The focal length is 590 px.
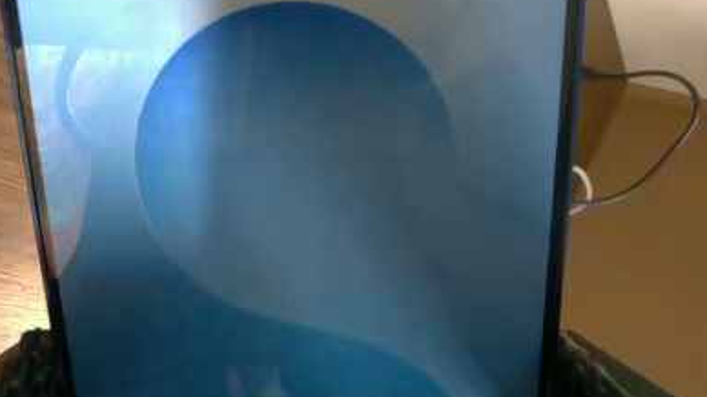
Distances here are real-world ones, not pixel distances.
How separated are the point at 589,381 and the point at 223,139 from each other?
0.06 m

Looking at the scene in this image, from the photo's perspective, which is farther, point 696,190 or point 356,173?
point 696,190

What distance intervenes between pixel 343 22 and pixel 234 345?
1.98 inches

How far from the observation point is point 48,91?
77mm

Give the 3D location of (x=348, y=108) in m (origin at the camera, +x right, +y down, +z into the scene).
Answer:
(-0.001, -0.012, 0.081)

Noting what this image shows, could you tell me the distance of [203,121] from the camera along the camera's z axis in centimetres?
8.0

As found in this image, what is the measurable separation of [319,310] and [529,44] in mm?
48

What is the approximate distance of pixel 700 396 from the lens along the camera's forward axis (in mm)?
778

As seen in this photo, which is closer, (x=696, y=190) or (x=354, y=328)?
(x=354, y=328)

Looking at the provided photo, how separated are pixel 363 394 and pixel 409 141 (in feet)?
0.13

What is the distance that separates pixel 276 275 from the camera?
0.09 metres

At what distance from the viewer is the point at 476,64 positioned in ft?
0.26

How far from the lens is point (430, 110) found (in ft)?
0.27

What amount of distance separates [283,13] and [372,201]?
1.14 inches

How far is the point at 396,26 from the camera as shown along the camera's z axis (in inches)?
3.09

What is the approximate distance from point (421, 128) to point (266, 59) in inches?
0.92

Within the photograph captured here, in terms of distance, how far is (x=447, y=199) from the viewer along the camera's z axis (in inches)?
3.37

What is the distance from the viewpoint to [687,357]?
797 mm

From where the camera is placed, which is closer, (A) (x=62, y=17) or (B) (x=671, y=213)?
(A) (x=62, y=17)

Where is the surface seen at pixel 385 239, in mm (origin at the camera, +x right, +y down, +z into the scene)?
(4, 6, 87)

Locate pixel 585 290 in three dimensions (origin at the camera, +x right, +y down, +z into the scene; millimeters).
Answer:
(329, 130, 879)
